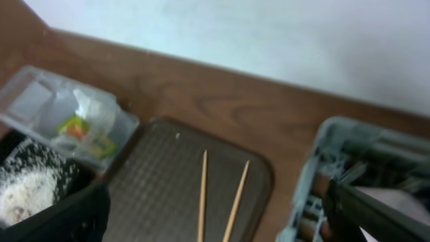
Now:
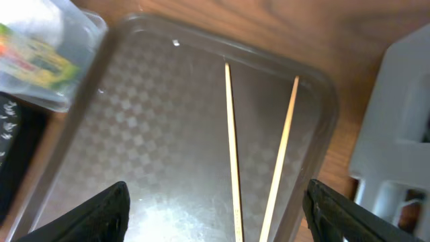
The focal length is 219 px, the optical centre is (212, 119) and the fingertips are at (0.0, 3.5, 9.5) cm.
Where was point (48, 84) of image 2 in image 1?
[99, 155]
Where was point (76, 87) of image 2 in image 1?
[113, 158]
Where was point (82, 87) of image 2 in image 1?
[116, 159]
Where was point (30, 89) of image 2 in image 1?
[89, 158]
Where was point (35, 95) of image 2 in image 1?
[90, 161]
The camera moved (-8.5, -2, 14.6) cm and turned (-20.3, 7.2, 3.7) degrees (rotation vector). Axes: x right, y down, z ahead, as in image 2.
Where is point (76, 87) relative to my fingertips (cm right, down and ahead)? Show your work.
Match in image 1: (113, 158)
Lens distortion: small
Without the rotation = (113, 158) rotated by (20.3, -7.2, -3.7) degrees = (79, 87)
Parallax in x = 79 - 76 = 3 px, too small to triangulate
Depth: about 28.1 cm
Right of the camera: about -17.7 cm
Down from the camera: about -4.3 cm
Offset = (right, down, depth) - fingertips = (-17.7, -4.3, 28.1) - (0.0, 3.5, 9.5) = (-17.7, -7.8, 18.6) cm
If I closed now, would that point be between the fingertips? no
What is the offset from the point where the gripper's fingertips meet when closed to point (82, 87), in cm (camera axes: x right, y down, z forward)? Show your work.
Match in image 1: (116, 159)
Lens distortion: small
Without the rotation = (116, 159) rotated by (20.3, -7.2, -3.7) degrees = (82, 88)
Parallax in y = 88 - 87 = 1 px, too small to triangulate
Depth: about 28.3 cm
Right of the camera: about -17.1 cm
Down from the camera: about -4.2 cm
Offset = (right, down, depth) - fingertips = (-17.1, -4.2, 28.3) - (0.0, 3.5, 9.5) = (-17.1, -7.7, 18.8) cm
If I closed now, would that point be between the fingertips? no
